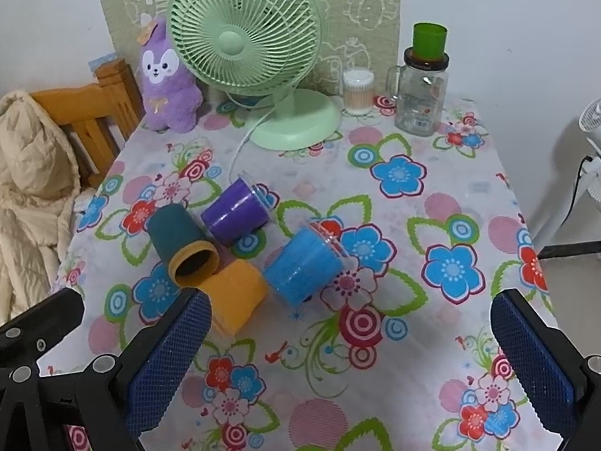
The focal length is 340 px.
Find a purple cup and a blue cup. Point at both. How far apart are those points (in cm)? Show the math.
Purple cup: at (238, 212), depth ≈ 39.8 cm
Blue cup: at (305, 266), depth ≈ 34.4 cm
Difference in the image plane ≈ 10.5 cm
Depth difference = 39.8 − 34.4 = 5.4 cm
Total distance = √(difference in the image plane² + depth difference²) = √(10.5² + 5.4²) = 11.8 cm
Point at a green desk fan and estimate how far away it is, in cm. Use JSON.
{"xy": [244, 21], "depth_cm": 35.2}
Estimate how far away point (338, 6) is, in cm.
54.1
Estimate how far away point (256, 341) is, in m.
0.341
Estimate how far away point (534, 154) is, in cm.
79.1
